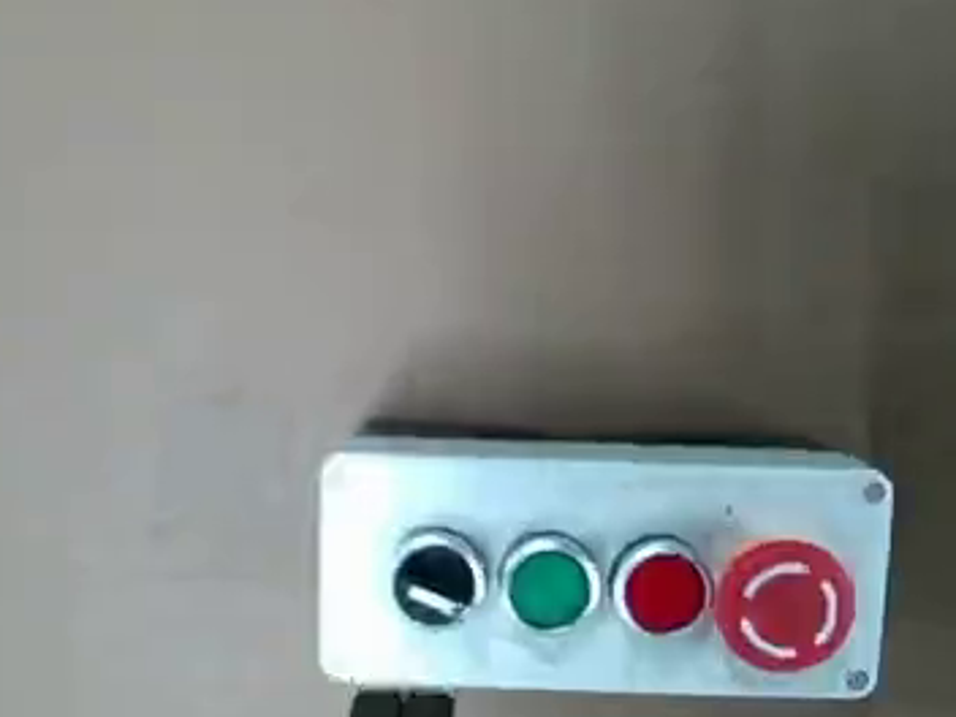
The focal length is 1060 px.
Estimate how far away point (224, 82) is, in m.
0.367
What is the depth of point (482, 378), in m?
0.376
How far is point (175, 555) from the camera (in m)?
0.388
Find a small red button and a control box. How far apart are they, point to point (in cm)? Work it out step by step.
Small red button: pixel (788, 598), depth ≈ 29.8 cm
Control box: pixel (487, 563), depth ≈ 31.6 cm
Difference in the image plane ≈ 8.5 cm
Depth difference = 31.6 - 29.8 = 1.8 cm
Total distance = √(difference in the image plane² + depth difference²) = √(8.5² + 1.8²) = 8.7 cm
